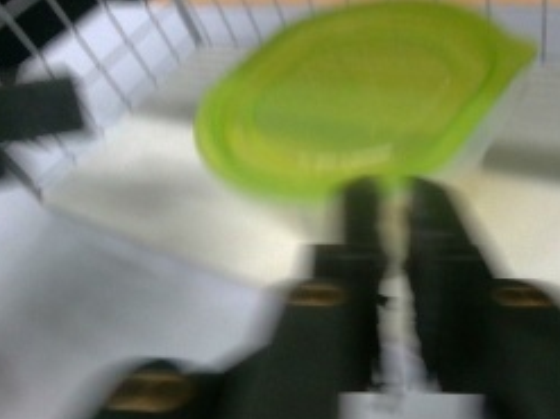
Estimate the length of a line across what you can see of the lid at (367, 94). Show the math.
True span ≈ 11.0 cm
Opposite edges: (197, 135), (534, 54)
Apparent span = sqrt((534 - 197)^2 + (135 - 54)^2) = 347 px
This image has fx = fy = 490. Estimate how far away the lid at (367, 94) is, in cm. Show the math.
Depth = focal length * true span / apparent span = 490 * 11.0 / 347 = 15.5 cm
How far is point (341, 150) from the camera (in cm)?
14.2
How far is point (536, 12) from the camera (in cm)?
27.4
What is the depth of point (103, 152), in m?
0.29
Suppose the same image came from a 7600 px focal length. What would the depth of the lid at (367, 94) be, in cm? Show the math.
Depth = focal length * true span / apparent span = 7600 * 11.0 / 347 = 240.9 cm
